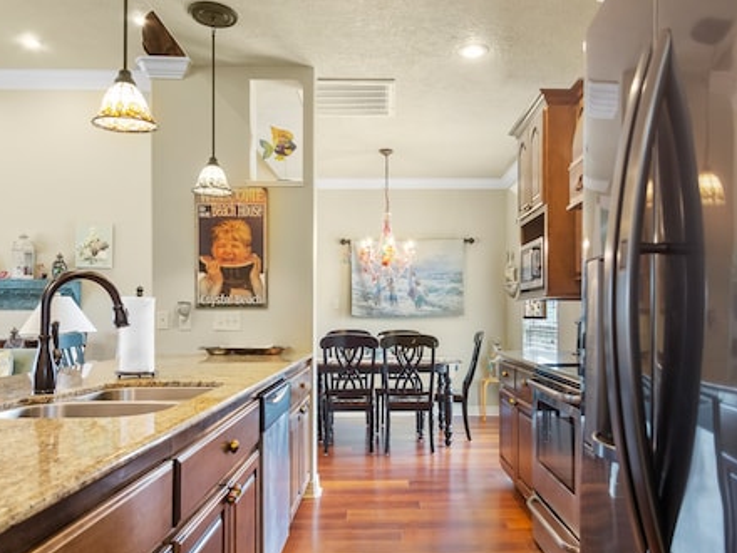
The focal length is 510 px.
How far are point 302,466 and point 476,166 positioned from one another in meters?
3.95

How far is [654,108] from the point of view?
32.1 inches

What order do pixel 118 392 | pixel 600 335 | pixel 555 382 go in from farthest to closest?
pixel 555 382, pixel 118 392, pixel 600 335

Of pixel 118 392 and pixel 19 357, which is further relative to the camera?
pixel 19 357

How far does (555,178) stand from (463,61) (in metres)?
0.93

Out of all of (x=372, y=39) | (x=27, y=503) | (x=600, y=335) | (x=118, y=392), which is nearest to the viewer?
(x=27, y=503)

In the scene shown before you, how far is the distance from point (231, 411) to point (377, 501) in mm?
1850

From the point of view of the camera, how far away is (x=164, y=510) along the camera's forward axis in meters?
1.06

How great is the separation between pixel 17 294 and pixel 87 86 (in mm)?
1755

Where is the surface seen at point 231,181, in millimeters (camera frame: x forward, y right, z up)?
(3339, -851, 591)

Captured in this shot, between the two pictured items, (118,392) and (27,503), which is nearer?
(27,503)

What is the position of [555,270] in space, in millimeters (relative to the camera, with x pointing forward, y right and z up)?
(3015, 1132, 34)

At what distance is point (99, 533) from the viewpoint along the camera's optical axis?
31.3 inches

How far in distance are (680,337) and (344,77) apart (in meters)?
3.10

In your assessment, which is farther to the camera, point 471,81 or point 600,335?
point 471,81

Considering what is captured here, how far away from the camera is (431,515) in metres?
2.86

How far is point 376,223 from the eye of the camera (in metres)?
6.28

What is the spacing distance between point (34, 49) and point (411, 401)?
3.78 meters

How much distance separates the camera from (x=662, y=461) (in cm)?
79

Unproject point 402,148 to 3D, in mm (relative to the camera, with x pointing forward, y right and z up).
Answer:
(5088, 352, 1252)

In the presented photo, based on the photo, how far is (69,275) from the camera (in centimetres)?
162

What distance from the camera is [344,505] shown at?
3052 millimetres

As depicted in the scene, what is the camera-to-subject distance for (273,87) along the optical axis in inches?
140
